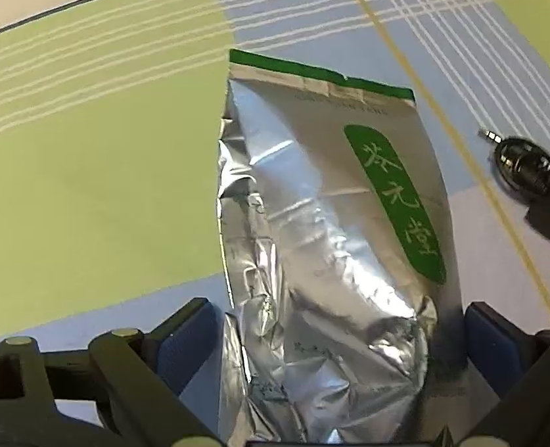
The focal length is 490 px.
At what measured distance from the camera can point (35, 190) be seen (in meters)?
0.194

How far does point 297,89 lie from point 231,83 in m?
0.022

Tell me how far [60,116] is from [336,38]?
0.448 ft

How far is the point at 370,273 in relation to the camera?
12.1cm

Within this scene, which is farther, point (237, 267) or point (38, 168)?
point (38, 168)

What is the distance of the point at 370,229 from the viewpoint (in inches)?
5.04

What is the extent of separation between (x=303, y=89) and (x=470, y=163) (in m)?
0.082

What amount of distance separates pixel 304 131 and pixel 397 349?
0.232 ft

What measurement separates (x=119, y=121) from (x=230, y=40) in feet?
0.216

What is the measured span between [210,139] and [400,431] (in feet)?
0.454

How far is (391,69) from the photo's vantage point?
215 millimetres

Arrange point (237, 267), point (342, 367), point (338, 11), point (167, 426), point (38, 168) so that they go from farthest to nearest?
point (338, 11), point (38, 168), point (237, 267), point (342, 367), point (167, 426)

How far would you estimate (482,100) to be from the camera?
20.7cm

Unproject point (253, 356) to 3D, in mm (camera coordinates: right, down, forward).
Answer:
(-6, 36, 130)

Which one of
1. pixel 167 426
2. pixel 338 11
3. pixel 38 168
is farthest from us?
pixel 338 11

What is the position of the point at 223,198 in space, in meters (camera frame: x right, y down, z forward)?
(-0.016, -0.007, 0.147)

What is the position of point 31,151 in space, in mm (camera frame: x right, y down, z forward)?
(-111, -30, 201)

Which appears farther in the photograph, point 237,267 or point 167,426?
point 237,267

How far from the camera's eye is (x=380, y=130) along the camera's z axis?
159 millimetres

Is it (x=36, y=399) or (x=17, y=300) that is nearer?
(x=36, y=399)

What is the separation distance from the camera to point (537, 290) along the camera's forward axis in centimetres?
17.0

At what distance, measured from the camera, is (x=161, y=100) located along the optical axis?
0.690ft

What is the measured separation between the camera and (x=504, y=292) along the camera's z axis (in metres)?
0.171
